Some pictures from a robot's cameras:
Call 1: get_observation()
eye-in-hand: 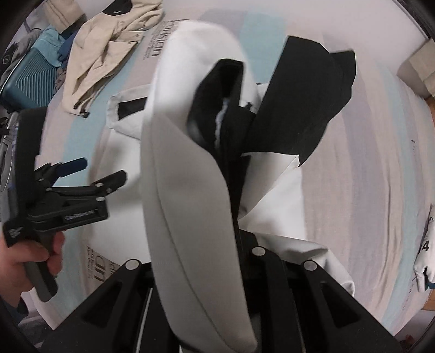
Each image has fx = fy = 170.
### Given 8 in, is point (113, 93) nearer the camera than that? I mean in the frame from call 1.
no

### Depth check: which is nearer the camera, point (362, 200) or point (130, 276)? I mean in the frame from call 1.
Going with point (130, 276).

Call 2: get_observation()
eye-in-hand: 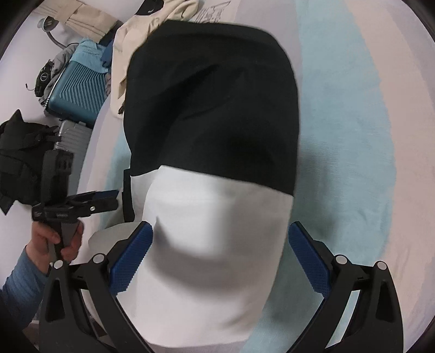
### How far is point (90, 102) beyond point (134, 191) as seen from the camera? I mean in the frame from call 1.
Roughly 2.4 in farther from the camera.

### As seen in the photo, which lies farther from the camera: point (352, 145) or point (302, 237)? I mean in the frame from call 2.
Point (352, 145), it's more distant.

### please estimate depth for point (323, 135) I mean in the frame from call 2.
I'd estimate 6.6 in.

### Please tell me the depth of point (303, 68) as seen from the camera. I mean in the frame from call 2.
7.8 in from the camera.

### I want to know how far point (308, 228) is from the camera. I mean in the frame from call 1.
9.6 in, roughly.

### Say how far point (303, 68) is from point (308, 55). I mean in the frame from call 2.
roughly 1.6 in

